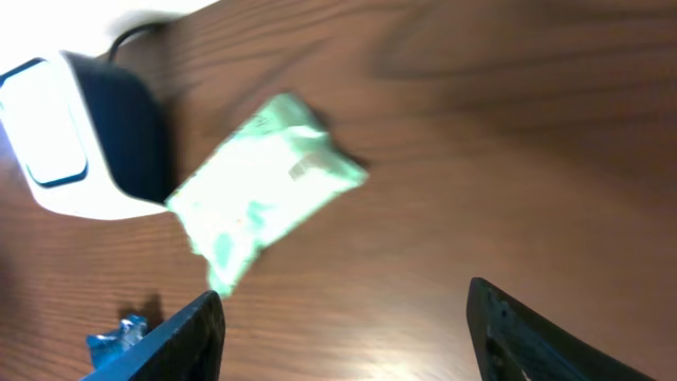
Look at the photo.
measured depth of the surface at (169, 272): 28.3 cm
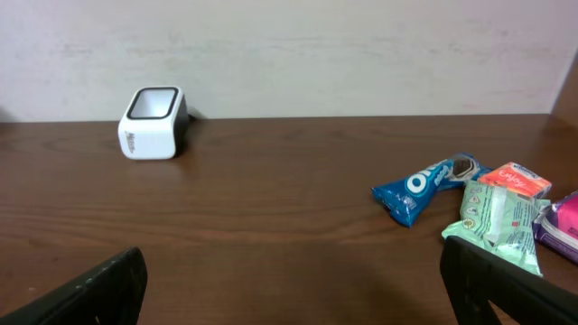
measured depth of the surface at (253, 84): 57.0 cm
